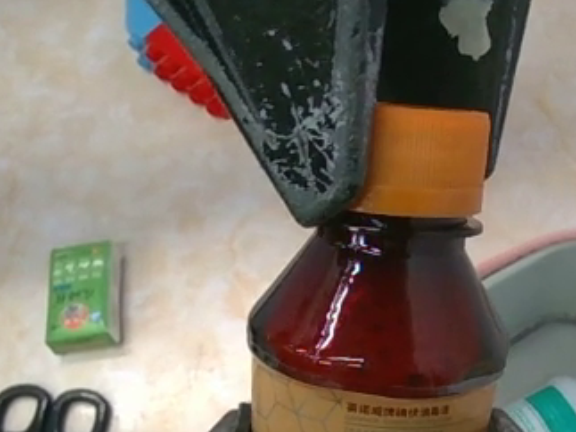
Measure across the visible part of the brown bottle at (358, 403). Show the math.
Actual size ≈ 3.8 cm
Endpoints: (253, 403), (490, 405)
Size in pixels = √((490 − 253)² + (405 − 403)²) = 237 px
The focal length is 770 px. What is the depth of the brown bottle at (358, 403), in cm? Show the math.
Depth = focal length × actual size / size in pixels = 770 × 3.8 / 237 = 12.3 cm
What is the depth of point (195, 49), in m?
0.111
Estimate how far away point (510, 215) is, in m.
0.435
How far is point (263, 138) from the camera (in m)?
0.110
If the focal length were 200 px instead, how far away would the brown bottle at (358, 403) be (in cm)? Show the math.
Depth = focal length × actual size / size in pixels = 200 × 3.8 / 237 = 3.2 cm
